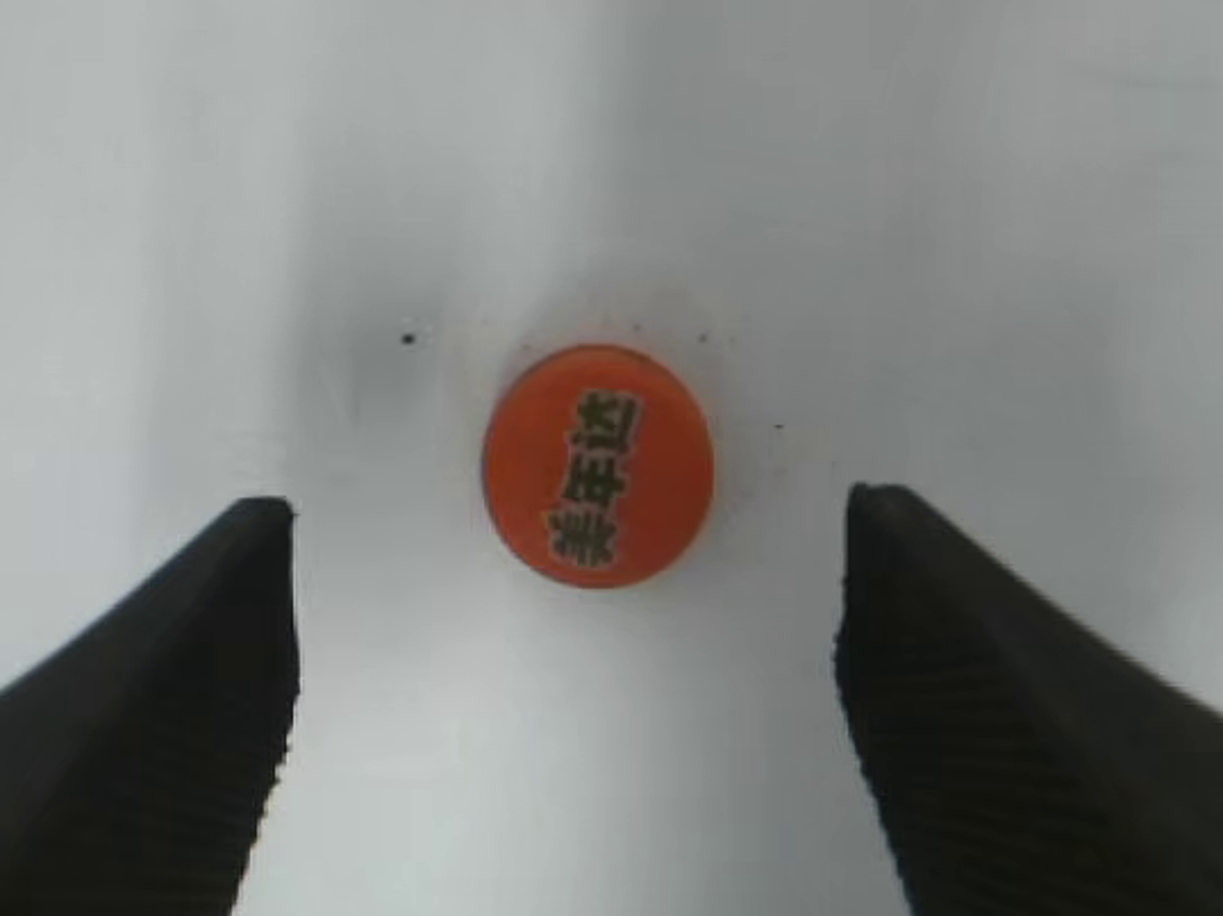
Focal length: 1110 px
- the orange cap at (601, 451) camera depth: 5.0 inches
- the orange cap at (601, 451) width, estimated: 1.1 inches
